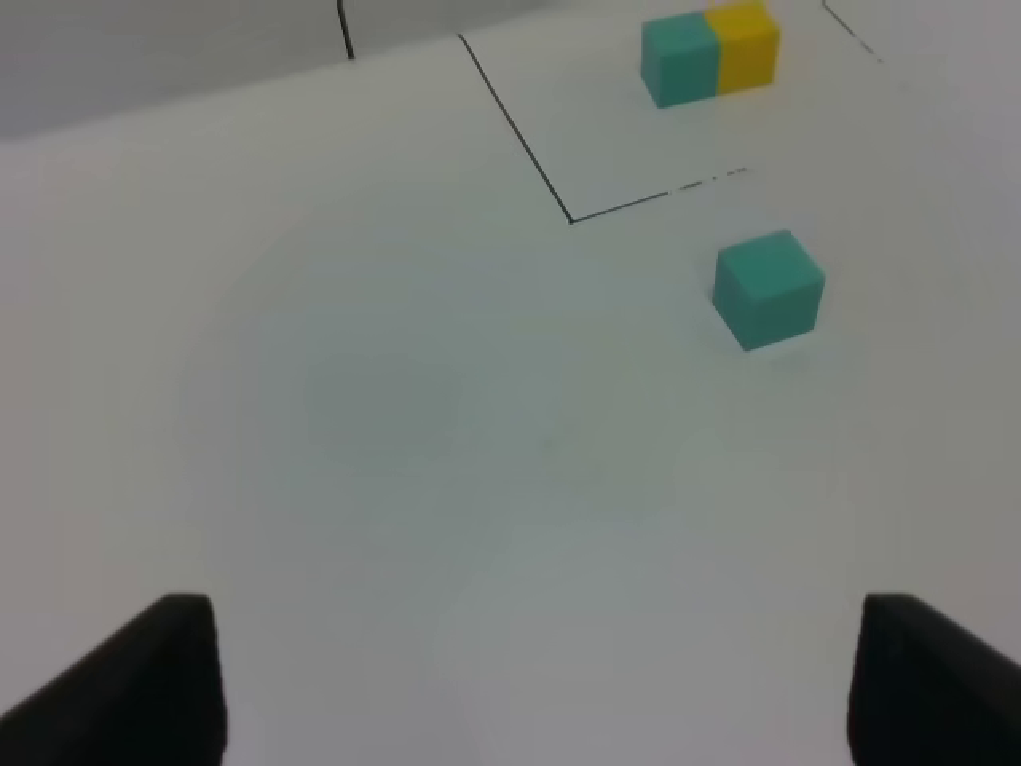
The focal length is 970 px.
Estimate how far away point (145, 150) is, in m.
0.65
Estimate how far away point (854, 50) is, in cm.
64.0
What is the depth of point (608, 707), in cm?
39.3
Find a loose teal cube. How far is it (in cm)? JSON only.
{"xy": [768, 288], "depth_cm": 47.2}
